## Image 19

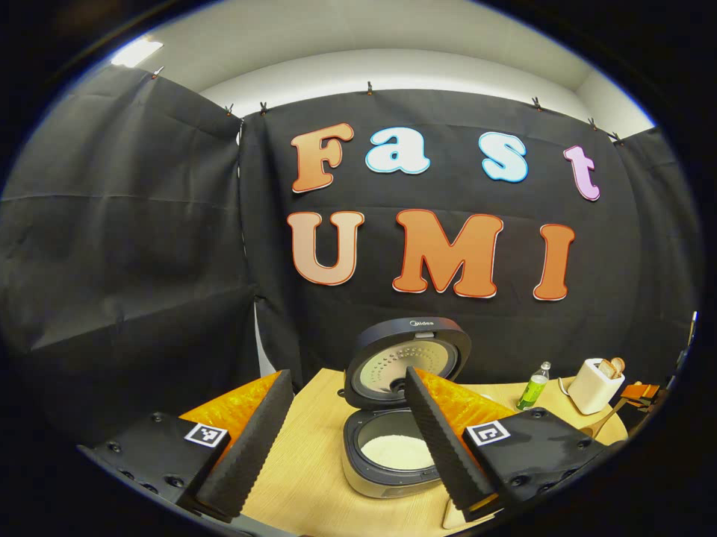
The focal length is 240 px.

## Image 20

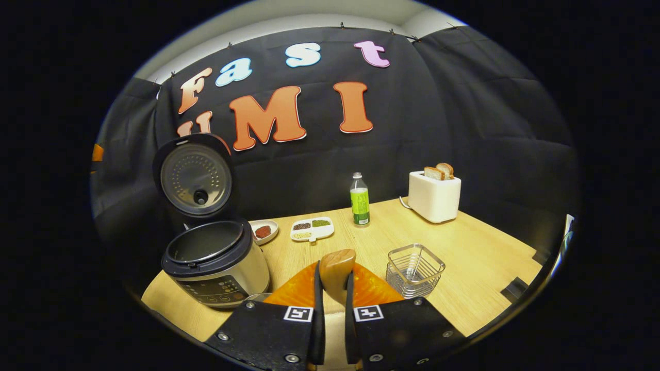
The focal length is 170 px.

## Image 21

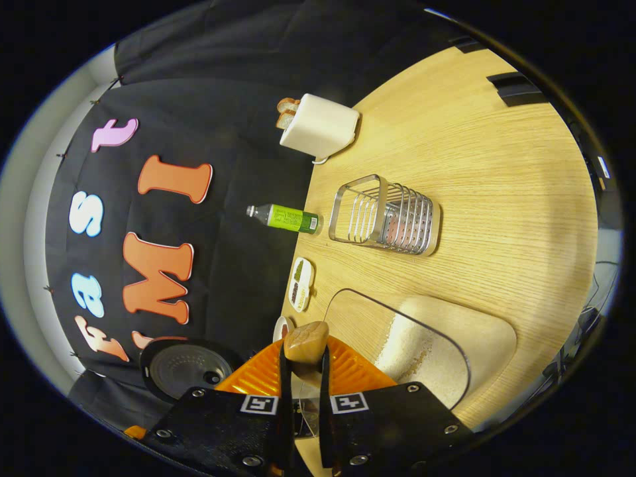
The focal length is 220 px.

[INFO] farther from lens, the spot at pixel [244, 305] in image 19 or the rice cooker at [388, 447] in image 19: the spot at pixel [244, 305] in image 19
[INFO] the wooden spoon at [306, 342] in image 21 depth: 10.0 cm
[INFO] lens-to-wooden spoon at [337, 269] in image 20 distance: 10.7 cm
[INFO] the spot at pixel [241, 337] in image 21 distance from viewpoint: 77.5 cm
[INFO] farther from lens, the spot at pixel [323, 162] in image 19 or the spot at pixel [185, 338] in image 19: the spot at pixel [323, 162] in image 19
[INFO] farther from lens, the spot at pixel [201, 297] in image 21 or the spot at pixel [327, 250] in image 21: the spot at pixel [201, 297] in image 21
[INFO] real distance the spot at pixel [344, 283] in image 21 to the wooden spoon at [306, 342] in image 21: 33.5 cm
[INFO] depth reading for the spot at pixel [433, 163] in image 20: 79.9 cm
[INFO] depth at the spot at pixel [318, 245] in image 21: 60.4 cm
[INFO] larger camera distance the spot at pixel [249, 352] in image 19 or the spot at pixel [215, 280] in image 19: the spot at pixel [249, 352] in image 19
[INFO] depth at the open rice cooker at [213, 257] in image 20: 19.3 cm
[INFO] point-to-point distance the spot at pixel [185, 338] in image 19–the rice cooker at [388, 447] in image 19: 73.8 cm
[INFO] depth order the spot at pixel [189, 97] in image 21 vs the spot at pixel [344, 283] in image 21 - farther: the spot at pixel [189, 97] in image 21
